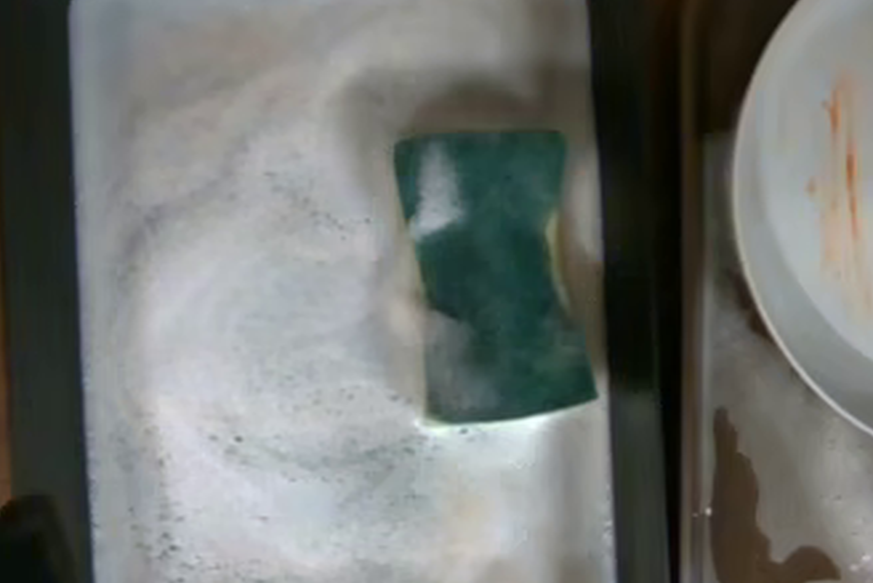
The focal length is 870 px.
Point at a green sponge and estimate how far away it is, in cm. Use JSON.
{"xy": [480, 177], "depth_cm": 26.2}
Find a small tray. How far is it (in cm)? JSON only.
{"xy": [805, 496], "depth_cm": 30.4}
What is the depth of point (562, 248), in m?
0.295
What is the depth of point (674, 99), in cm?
30.0
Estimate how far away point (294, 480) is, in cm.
28.7
